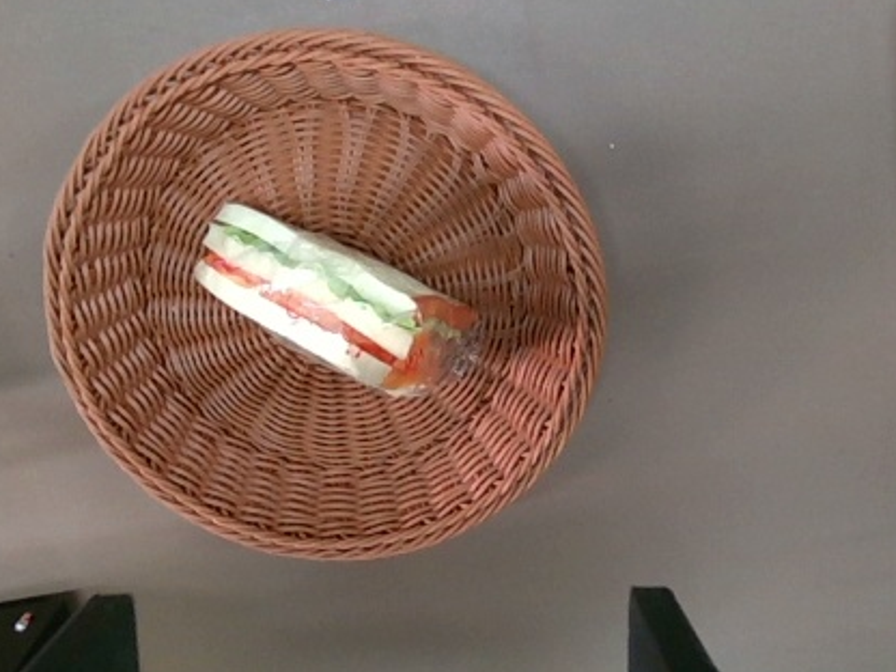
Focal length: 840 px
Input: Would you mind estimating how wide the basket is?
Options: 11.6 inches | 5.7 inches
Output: 11.6 inches
